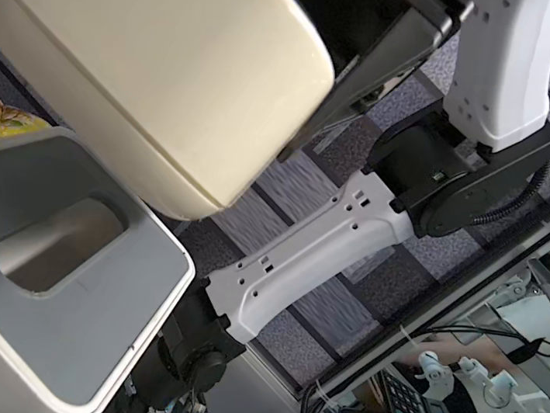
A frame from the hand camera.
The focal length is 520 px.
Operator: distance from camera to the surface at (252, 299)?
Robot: Approx. 20.0in
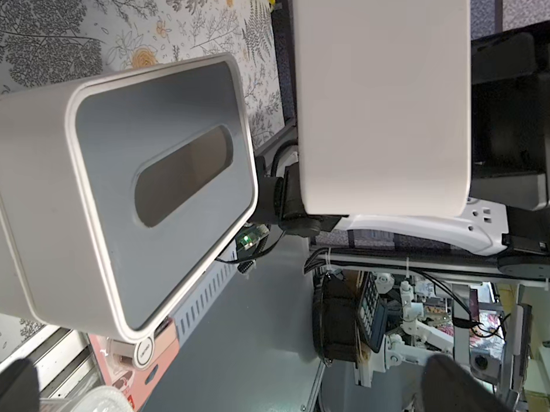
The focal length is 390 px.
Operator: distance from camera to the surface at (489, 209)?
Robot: Approx. 19.8in
